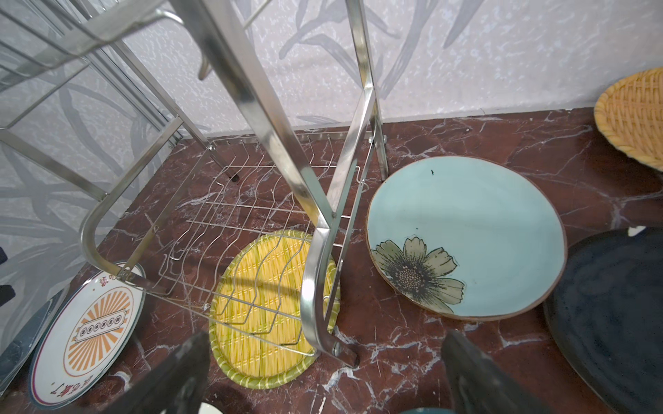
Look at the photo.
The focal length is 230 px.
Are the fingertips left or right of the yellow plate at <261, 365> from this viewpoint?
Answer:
right
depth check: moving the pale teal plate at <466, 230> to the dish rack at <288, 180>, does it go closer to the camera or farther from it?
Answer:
closer
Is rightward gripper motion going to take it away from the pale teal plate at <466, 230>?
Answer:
Nope
